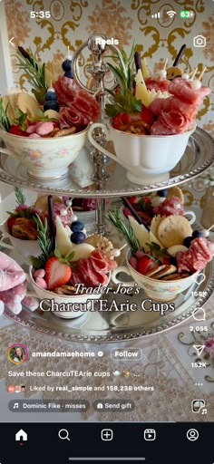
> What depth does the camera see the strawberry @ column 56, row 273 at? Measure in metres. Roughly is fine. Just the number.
0.74
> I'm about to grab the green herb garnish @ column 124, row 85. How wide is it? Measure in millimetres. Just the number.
26
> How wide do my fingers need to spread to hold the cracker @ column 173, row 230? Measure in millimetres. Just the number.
41
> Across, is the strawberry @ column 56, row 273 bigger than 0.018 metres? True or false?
True.
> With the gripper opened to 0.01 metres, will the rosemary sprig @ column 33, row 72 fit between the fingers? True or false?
False.
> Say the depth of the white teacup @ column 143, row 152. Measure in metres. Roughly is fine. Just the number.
0.69
